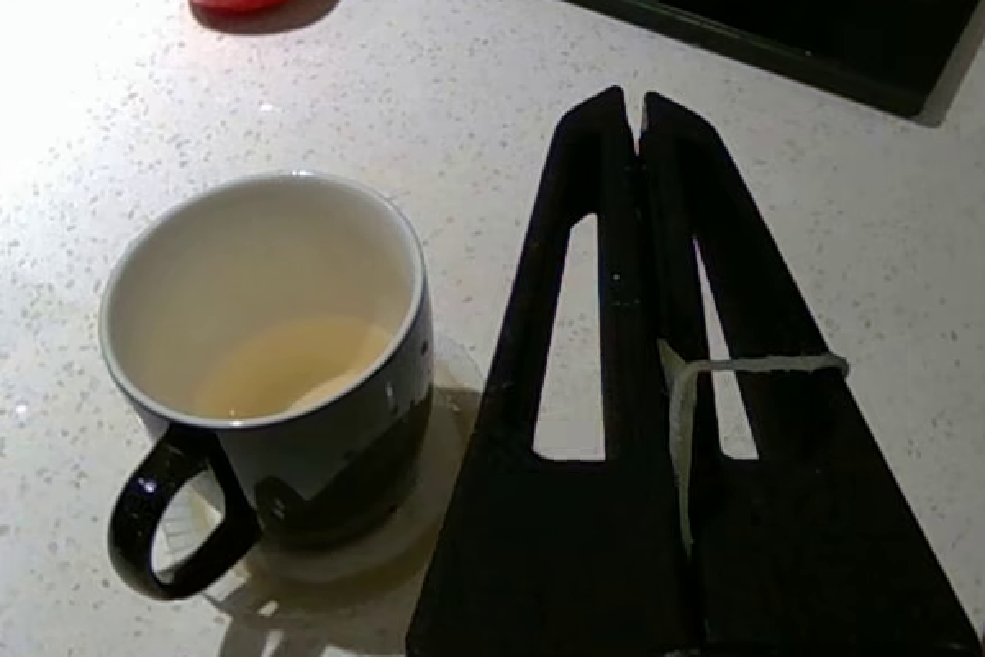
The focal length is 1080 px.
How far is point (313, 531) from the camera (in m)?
0.332
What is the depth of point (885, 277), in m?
0.411
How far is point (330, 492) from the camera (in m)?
0.319
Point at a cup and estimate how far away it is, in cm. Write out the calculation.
Position in the image: (267, 305)
Edge pixels: (259, 175), (273, 544)
Size in the image = √((273 − 259)² + (544 − 175)²) = 369 px
Real size ≈ 11.5 cm
Distance = focal length × real size / size in the image = 1080 × 11.5 / 369 = 33.7 cm
